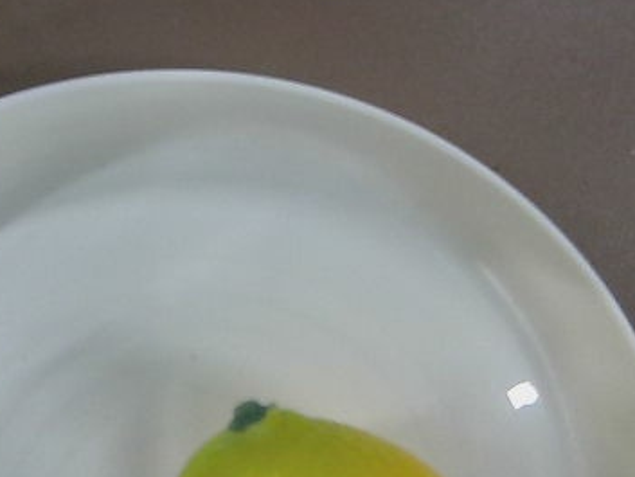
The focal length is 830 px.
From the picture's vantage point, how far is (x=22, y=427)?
0.530ft

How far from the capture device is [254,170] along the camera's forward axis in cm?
15.7

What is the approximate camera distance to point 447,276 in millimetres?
164

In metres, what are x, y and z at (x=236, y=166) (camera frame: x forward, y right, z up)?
(0.157, -0.015, 0.014)

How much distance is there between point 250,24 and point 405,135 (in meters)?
0.04

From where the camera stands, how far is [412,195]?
15.8 cm

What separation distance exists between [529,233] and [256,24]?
6.6 cm

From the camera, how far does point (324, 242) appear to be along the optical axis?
0.533 ft

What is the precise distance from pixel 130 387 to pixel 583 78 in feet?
0.36

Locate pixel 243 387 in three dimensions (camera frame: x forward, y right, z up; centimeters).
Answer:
(16.6, -1.5, -2.9)

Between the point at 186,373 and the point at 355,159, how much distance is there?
5.3cm

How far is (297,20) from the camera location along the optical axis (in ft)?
0.53

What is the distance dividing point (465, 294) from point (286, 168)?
0.04 m

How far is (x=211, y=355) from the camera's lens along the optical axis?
0.16 m

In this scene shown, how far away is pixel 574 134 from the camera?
6.67 inches

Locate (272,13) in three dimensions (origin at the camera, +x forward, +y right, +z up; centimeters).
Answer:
(16.1, -0.9, 4.4)

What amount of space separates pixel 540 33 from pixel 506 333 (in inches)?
2.36

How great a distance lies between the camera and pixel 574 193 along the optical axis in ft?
0.56
